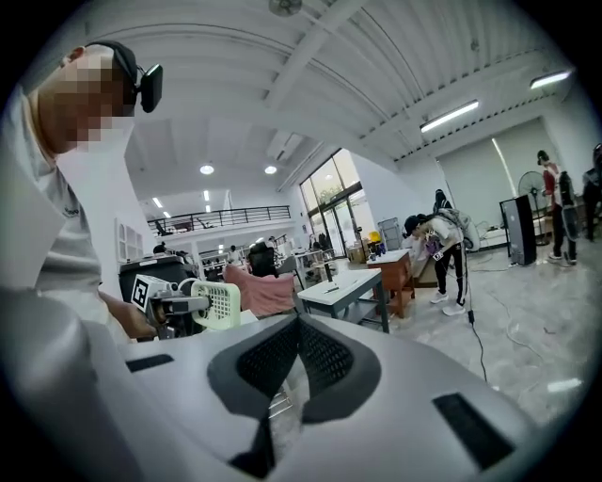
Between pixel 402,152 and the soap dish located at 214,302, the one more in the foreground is the soap dish located at 214,302.
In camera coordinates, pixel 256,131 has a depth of 4.50 metres.
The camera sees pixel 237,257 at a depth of 5.36 metres.
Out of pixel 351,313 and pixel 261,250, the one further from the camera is pixel 261,250.
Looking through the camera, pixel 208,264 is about 6.11 metres away.
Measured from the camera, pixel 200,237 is 5.55 metres away.
